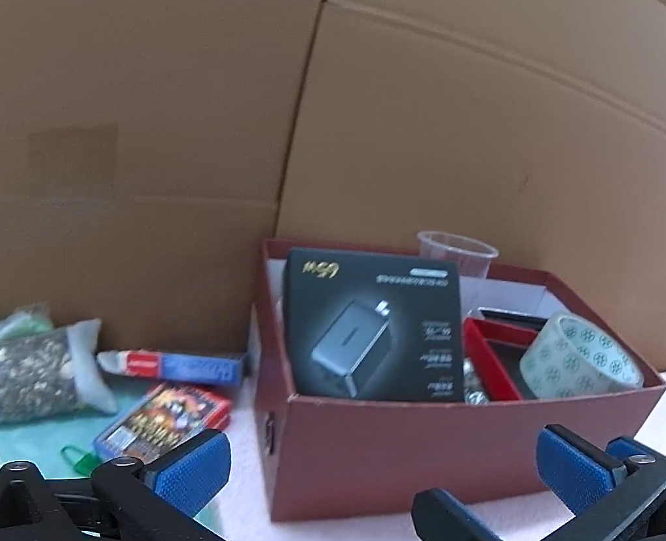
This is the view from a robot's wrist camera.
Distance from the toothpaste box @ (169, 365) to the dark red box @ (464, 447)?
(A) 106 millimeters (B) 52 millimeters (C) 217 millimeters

C

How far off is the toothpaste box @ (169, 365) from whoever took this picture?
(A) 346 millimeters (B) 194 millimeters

A

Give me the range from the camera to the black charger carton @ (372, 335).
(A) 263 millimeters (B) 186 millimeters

A

